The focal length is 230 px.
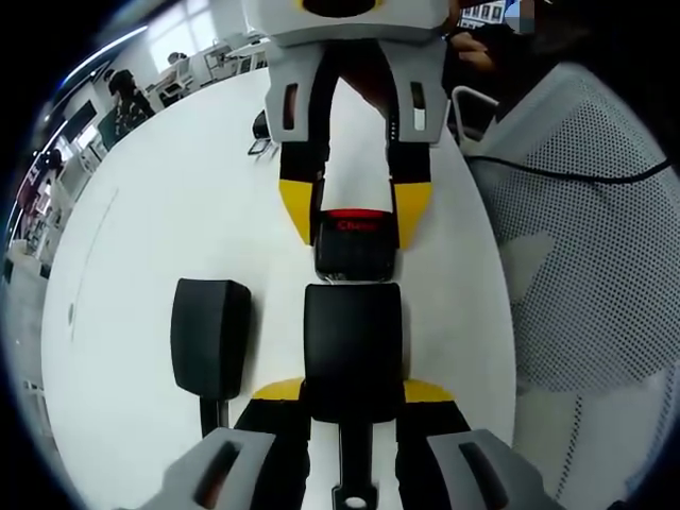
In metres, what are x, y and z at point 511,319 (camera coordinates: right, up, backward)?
(0.117, -0.035, -0.132)

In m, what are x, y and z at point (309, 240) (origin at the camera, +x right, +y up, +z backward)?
(-0.028, 0.021, -0.151)

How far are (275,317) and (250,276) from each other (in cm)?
3.6

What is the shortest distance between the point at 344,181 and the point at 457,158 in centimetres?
12.3

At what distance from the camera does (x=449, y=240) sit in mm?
156

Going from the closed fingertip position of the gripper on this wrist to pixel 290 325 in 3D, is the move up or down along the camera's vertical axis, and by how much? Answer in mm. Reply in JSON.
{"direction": "up", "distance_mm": 24}

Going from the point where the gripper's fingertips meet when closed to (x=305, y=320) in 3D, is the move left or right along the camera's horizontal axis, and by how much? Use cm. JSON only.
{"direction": "left", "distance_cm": 2.6}

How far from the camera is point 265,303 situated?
0.463 ft

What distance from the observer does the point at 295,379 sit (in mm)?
98

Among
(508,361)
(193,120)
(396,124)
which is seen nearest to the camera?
(396,124)

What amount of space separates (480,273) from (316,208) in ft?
0.41

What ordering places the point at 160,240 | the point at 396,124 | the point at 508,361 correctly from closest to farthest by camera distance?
1. the point at 396,124
2. the point at 508,361
3. the point at 160,240

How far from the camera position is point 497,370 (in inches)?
4.67

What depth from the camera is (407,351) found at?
12.8 centimetres

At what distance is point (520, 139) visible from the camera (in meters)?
0.14

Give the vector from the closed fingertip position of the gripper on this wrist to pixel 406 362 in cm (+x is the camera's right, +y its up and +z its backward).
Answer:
(3.0, 0.3, -1.0)

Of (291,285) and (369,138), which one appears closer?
(291,285)

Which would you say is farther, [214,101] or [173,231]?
[214,101]

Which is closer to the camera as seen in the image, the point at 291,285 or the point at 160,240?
the point at 291,285

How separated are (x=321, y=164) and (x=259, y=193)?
0.09 metres

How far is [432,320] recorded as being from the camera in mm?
135

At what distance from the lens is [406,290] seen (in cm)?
14.3

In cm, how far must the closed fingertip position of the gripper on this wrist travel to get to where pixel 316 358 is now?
2.9

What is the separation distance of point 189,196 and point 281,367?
7.87 inches

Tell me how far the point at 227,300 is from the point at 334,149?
0.555 feet

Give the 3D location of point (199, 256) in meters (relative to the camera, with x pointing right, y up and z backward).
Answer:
(-0.126, 0.012, -0.157)

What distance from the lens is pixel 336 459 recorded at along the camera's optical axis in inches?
4.00
